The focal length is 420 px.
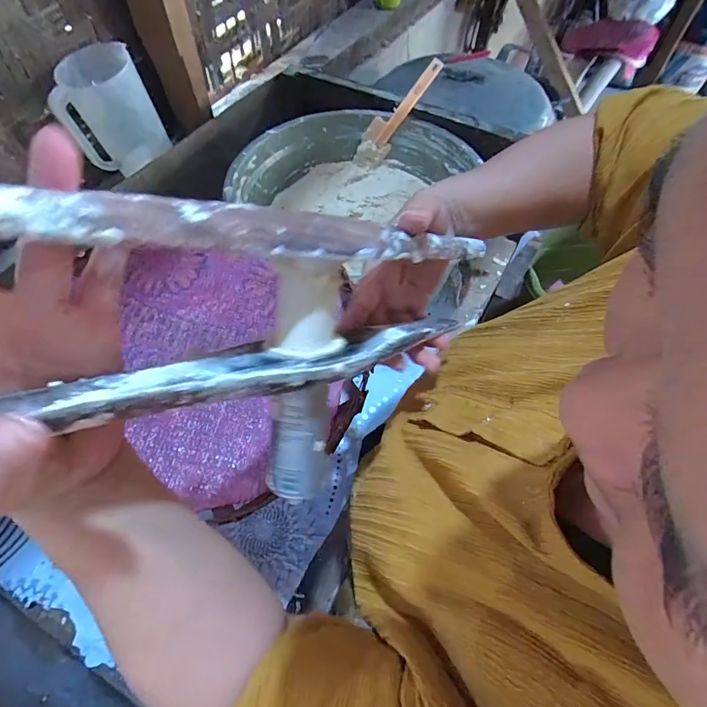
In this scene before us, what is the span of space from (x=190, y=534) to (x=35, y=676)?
0.312 metres

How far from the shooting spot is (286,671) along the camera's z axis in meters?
0.225

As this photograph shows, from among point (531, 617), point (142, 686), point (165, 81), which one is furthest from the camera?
point (165, 81)

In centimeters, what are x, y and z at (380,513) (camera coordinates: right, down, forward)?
(2.0, 11.5, 30.4)

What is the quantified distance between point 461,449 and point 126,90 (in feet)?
2.357

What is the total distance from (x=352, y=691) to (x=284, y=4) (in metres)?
1.251

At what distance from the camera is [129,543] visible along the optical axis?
0.207 metres

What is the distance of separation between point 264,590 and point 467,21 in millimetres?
1753

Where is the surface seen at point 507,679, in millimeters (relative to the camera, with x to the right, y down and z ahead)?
(64, 136, 176)

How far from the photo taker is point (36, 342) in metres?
0.171

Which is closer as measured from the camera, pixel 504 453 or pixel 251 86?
pixel 504 453

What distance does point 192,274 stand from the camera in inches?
7.81

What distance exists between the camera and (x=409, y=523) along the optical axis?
0.882ft

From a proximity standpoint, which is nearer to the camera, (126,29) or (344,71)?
(126,29)

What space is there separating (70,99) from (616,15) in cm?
227.5

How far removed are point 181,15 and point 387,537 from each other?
0.803 meters

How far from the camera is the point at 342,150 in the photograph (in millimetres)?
811

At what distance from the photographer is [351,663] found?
22.0cm

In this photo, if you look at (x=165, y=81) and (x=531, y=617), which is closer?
(x=531, y=617)

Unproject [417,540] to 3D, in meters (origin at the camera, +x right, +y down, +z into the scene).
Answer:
(0.039, 0.113, 0.255)

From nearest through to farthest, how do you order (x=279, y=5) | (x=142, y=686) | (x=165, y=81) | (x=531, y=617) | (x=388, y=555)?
(x=531, y=617)
(x=142, y=686)
(x=388, y=555)
(x=165, y=81)
(x=279, y=5)

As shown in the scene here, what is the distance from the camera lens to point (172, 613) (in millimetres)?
215

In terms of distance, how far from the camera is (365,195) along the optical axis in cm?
77.2
